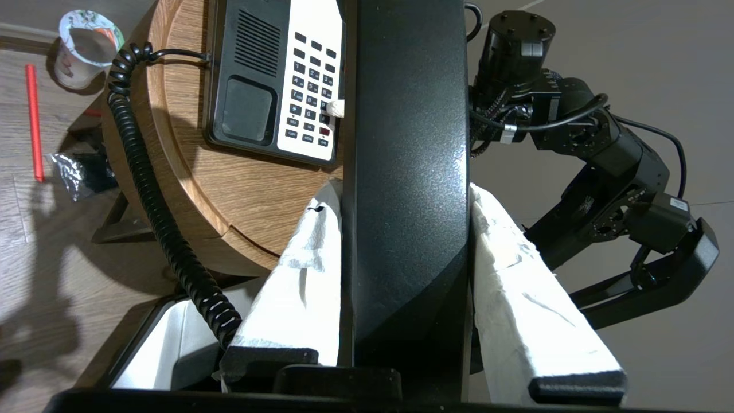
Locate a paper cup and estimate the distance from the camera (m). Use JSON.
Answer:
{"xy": [89, 46], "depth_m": 0.653}

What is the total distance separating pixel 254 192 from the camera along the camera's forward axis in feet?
1.295

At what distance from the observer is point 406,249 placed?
0.306 ft

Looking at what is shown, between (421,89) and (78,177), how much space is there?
92.6cm

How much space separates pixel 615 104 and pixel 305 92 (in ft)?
2.408

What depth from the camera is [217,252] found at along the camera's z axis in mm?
379

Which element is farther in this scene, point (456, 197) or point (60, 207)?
point (60, 207)

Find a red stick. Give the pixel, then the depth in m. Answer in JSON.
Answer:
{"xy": [35, 120], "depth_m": 0.723}

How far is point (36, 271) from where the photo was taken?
70.9 centimetres

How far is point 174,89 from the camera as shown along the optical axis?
344mm

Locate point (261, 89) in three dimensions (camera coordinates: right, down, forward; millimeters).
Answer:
(-113, -127, 375)

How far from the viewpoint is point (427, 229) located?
0.094 m

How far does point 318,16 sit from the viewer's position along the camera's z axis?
16.80 inches

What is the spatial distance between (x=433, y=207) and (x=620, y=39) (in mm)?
965

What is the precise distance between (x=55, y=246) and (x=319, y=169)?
650 mm

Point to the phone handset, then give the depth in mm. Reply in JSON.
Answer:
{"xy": [407, 115], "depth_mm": 97}

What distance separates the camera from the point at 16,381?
666 millimetres

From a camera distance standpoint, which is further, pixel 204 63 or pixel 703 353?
pixel 703 353

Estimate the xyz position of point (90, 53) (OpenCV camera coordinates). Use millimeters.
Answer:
(-516, -294, 660)

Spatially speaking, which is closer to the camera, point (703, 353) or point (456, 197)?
point (456, 197)
